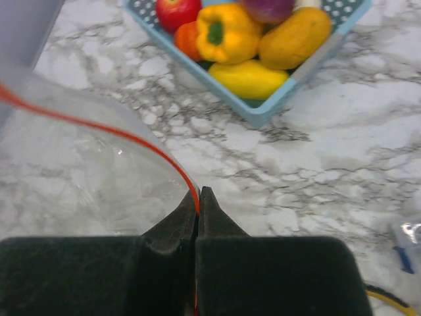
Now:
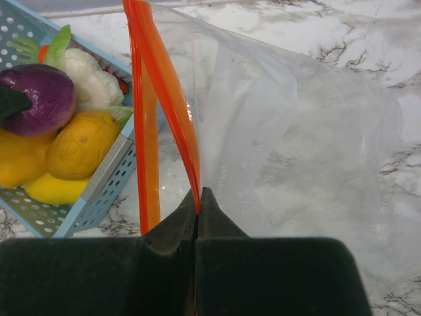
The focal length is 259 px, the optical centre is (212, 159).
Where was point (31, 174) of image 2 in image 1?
[244, 54]
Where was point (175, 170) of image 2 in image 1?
[344, 91]
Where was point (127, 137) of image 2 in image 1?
[343, 35]
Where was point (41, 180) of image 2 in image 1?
[241, 66]
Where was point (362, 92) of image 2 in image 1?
out of view
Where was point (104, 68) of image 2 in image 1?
out of view
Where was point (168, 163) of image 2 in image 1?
[337, 84]
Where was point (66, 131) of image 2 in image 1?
[300, 15]
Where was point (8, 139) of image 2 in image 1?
[246, 14]
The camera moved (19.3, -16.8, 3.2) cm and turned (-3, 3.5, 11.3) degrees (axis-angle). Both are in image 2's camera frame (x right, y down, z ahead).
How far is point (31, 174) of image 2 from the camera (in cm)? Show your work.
In image 1: (244, 54)
Lens distortion: small
Without the rotation = (244, 54) rotated by (3, -3.5, -11.3) degrees = (206, 36)
Parallax in x = 206 − 31 = 175 px
Pixels from centre = 206 − 212 = -6 px
Depth = (focal length × move right − pixels from centre × move ahead) / parallax = (259 × 19.3 − (-6) × 3.2) / 175 = (4998.7 − (-19.2)) / 175 = 5017.9 / 175 = 28.7 cm
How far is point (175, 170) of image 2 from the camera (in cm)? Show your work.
In image 1: (344, 91)
Lens distortion: small
Without the rotation = (344, 91) rotated by (3, -3.5, -11.3) degrees = (310, 55)
Parallax in x = 310 − 175 = 135 px
Pixels from centre = 310 − 212 = 98 px
Depth = (focal length × move right − pixels from centre × move ahead) / parallax = (259 × 19.3 − 98 × 3.2) / 135 = (4998.7 − 313.6) / 135 = 4685.1 / 135 = 34.7 cm
